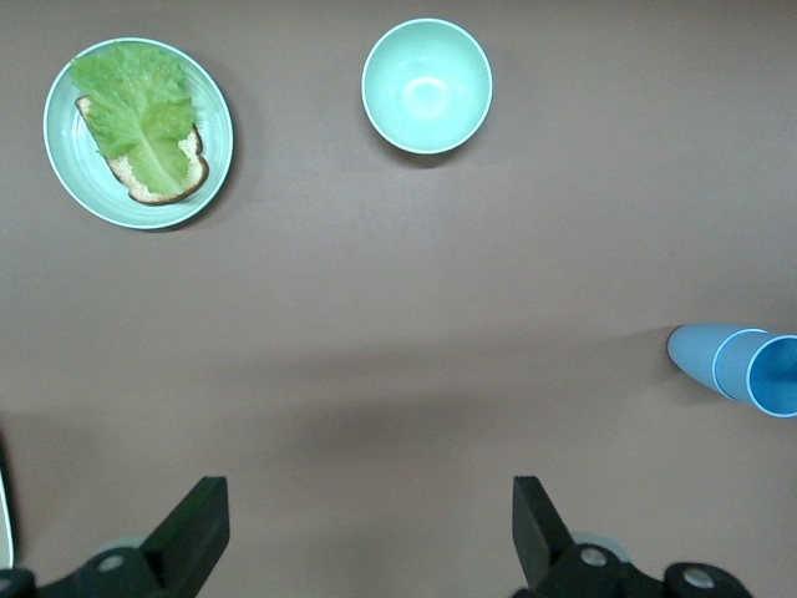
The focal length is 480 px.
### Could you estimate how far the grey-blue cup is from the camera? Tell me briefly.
The range from the camera to the grey-blue cup is 450 millimeters.

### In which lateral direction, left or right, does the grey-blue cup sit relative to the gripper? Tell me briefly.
For alignment with the grey-blue cup, the direction of travel is right.

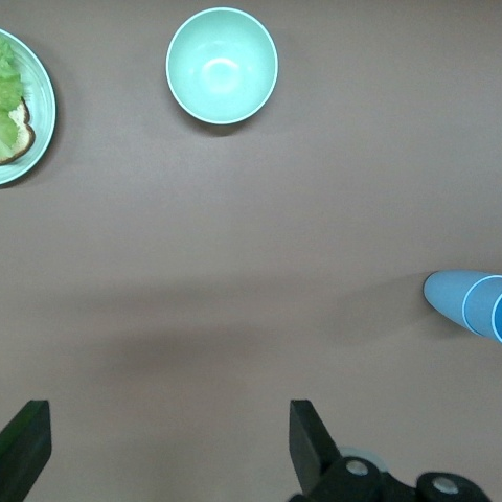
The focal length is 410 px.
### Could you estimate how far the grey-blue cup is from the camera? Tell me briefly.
The range from the camera to the grey-blue cup is 459 millimeters.

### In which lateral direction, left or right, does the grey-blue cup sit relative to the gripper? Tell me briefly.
For alignment with the grey-blue cup, the direction of travel is right.

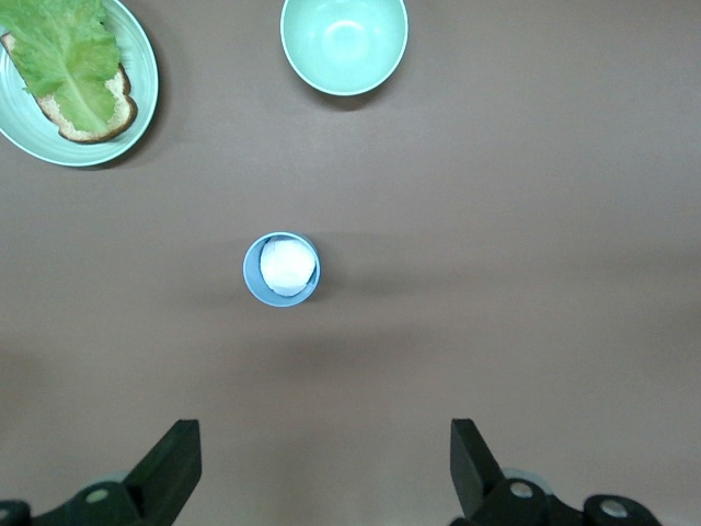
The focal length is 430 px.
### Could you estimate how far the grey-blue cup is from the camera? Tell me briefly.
The range from the camera to the grey-blue cup is 513 millimeters.

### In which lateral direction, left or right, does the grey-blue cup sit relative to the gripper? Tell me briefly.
For alignment with the grey-blue cup, the direction of travel is left.

